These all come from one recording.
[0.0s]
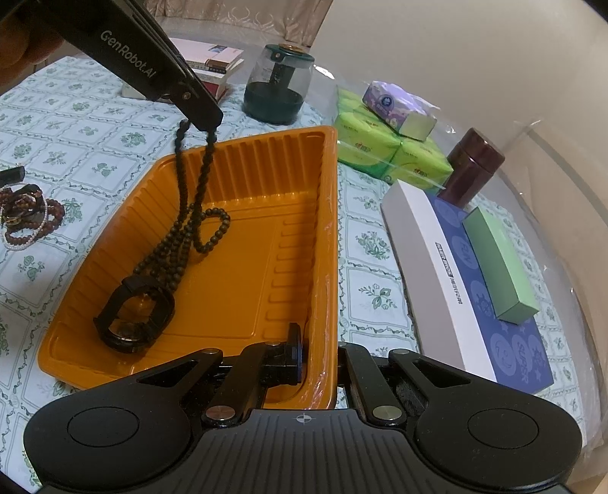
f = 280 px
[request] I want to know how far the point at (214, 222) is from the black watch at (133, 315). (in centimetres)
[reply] Close to 12.8cm.
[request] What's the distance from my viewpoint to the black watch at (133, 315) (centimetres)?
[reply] It's about 20.3cm away.
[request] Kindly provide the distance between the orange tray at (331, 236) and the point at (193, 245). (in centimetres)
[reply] I get 16.1cm.
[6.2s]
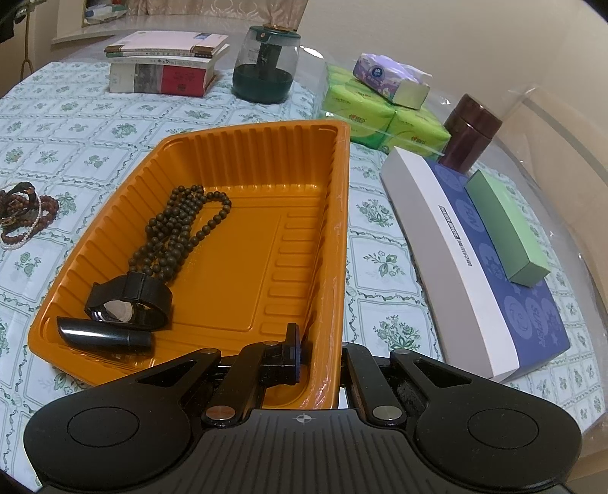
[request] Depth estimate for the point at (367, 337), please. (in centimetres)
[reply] Close to 25.7cm.
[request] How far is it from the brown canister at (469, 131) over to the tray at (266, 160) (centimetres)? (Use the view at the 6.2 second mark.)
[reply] Looks like 47.7cm.
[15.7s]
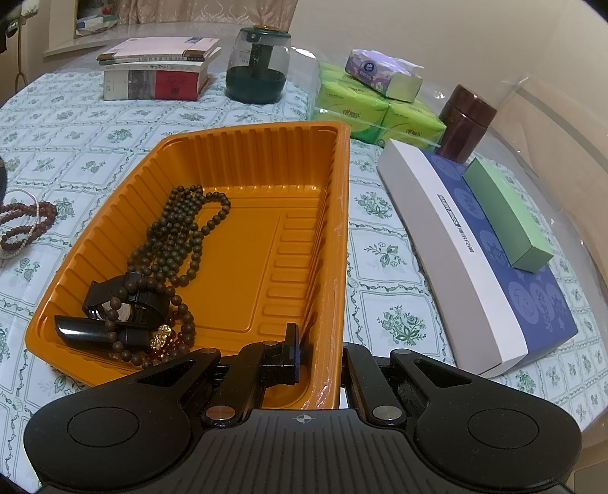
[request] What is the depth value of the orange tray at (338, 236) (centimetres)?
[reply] Looks like 13.9cm.
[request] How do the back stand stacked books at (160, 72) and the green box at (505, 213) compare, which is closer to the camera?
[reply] I'd say the green box.
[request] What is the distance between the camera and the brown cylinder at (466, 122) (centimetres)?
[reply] That's 47.7cm.
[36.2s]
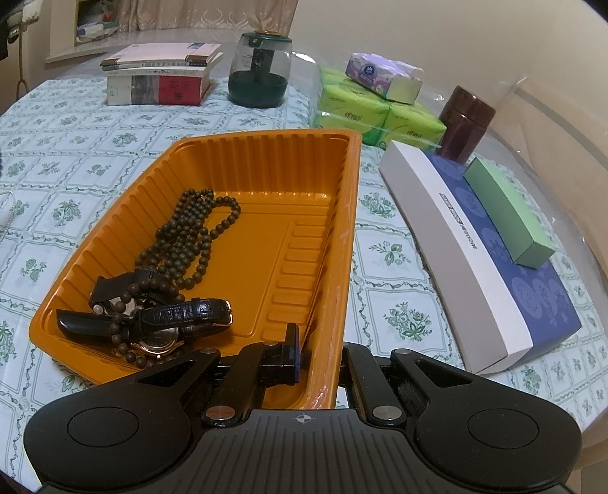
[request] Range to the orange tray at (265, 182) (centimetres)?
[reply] About 29.0cm.
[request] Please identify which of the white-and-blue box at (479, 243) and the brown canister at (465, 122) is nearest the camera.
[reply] Closer: the white-and-blue box
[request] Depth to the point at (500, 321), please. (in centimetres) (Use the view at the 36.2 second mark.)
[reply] Maybe 21.7cm.
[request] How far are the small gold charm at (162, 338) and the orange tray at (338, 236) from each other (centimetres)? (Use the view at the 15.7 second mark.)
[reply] Just about 13.4cm.
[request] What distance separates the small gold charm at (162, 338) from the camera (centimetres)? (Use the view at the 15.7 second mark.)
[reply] It's roughly 17.0cm from the lens.
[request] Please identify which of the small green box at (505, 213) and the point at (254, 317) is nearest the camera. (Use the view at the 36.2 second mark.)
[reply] The point at (254, 317) is the nearer one.
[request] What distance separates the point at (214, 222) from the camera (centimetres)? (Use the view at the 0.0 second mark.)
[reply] Around 28.3cm.
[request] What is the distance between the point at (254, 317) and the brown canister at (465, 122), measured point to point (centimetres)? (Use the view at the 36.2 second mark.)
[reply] Best guess: 58.9cm.
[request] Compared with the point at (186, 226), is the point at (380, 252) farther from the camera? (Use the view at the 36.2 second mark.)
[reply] yes
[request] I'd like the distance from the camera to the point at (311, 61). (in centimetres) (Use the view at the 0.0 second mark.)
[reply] About 43.9cm from the camera.
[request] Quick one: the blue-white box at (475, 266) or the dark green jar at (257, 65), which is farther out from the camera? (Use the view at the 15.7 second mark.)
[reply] The more distant is the dark green jar.
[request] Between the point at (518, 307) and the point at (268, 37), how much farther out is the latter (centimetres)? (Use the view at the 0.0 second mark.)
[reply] 102.2cm farther.
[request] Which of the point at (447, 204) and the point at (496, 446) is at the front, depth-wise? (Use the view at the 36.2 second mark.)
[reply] The point at (496, 446) is closer.
